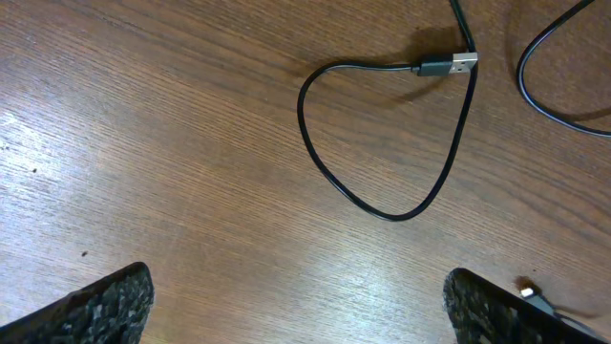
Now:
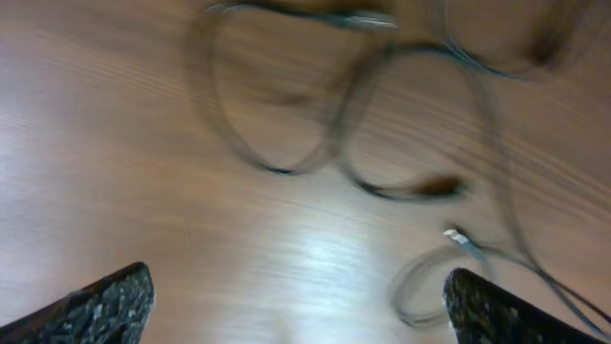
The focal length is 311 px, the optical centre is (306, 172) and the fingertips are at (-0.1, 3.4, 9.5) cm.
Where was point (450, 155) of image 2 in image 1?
[534, 205]
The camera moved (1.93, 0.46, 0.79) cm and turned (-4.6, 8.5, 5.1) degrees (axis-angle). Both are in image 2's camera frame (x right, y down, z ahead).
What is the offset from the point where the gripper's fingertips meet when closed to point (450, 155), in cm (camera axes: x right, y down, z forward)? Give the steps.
Same point in image 1: (534, 205)
Lens distortion: small, but the shift is too small to rely on once the turn is undone
Depth: about 22.7 cm
Right of the camera = (x - centre x) * depth / focal length = (450 - 306) * 22.7 / 311 = 10.5 cm
Down from the camera = (y - centre y) * depth / focal length = (155 - 172) * 22.7 / 311 = -1.2 cm
From the fingertips = (right, down, depth) - fingertips = (10.5, -1.2, 22.7) - (-0.1, 3.4, 9.5) = (10.6, -4.6, 13.2) cm
Is that point where the fingertips would close? no
